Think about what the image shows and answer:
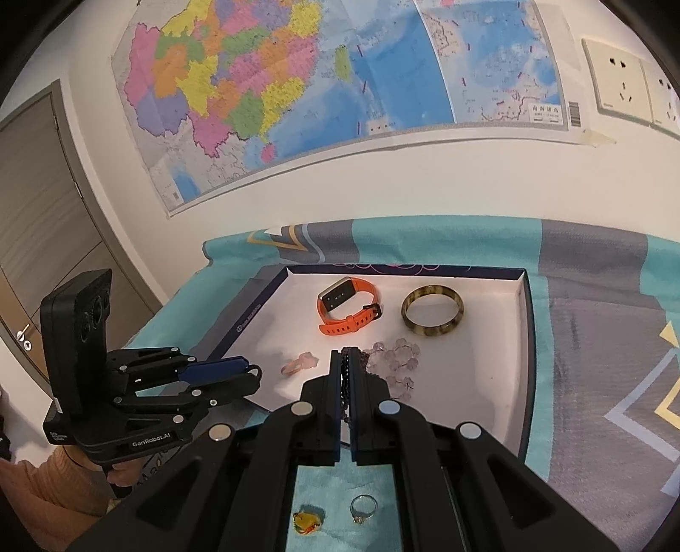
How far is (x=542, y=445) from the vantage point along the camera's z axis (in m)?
0.116

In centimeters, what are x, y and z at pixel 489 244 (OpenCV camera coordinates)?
(17.6, -5.9, 27.3)

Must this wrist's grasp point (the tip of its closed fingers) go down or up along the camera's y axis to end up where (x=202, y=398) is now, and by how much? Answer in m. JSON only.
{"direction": "down", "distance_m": 0.033}

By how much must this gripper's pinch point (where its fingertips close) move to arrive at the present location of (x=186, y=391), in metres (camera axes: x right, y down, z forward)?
(-0.106, 0.029, 0.014)

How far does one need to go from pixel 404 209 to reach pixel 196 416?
320 millimetres

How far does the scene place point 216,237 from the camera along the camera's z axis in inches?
23.15

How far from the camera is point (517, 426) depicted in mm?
132

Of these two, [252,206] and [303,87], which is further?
[252,206]

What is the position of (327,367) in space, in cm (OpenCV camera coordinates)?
(-1.4, 6.9, 23.7)

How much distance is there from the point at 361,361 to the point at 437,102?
0.275 m

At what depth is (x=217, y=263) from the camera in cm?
58.0

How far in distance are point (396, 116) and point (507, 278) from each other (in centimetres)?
21.5

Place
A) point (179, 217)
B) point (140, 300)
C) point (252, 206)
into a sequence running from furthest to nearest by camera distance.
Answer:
point (140, 300) > point (179, 217) > point (252, 206)

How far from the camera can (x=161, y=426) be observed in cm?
10.8

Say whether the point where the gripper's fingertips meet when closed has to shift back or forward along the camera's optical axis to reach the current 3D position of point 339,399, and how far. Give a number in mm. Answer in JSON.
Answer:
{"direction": "back", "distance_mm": 44}

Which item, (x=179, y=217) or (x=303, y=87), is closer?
(x=303, y=87)

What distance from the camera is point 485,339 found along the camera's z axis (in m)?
0.201

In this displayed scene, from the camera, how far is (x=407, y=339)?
9.09 inches

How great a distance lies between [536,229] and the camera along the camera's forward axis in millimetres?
231

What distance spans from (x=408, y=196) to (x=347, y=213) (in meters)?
0.100

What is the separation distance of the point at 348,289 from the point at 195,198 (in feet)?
1.573

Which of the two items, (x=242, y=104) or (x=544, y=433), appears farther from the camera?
(x=242, y=104)

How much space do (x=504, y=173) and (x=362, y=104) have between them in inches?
7.25

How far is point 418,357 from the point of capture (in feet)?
0.698

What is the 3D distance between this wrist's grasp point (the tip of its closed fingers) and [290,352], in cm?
15.1

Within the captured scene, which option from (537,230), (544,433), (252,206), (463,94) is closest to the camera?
(544,433)

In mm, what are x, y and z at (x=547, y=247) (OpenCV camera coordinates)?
(241, -54, 233)
